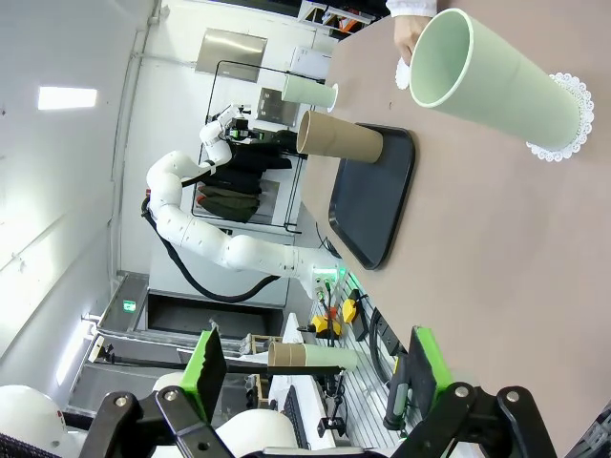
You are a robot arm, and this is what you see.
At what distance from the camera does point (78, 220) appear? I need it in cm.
That's 285.9 cm.
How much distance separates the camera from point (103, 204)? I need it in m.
About 3.539 m.
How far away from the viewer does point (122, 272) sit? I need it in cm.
It's roughly 435.1 cm from the lens.
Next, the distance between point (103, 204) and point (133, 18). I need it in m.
About 2.180 m apart.
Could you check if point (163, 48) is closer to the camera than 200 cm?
no
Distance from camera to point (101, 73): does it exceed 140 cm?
yes
